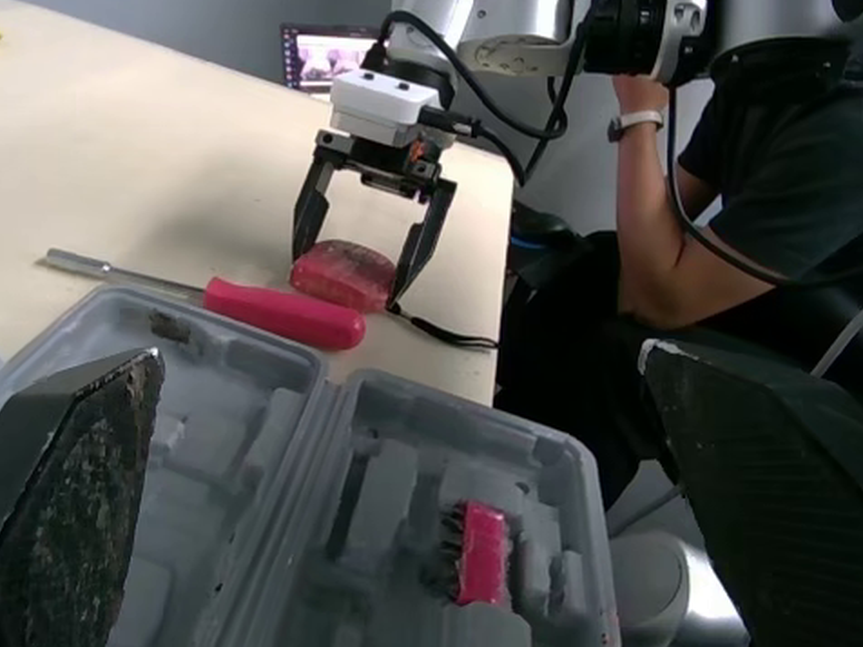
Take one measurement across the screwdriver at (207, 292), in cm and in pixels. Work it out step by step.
Real size ≈ 17.7 cm
Opposite edges: (51, 249), (363, 336)
Size in the image = √((363 − 51)² + (336 − 249)²) = 324 px
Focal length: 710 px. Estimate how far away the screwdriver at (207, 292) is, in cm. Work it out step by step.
Depth = focal length × real size / size in the image = 710 × 17.7 / 324 = 38.8 cm
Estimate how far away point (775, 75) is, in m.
0.351
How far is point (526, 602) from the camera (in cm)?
25.2
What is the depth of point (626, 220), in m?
0.837
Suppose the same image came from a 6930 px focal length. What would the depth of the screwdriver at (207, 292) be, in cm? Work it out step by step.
Depth = focal length × real size / size in the image = 6930 × 17.7 / 324 = 378.6 cm
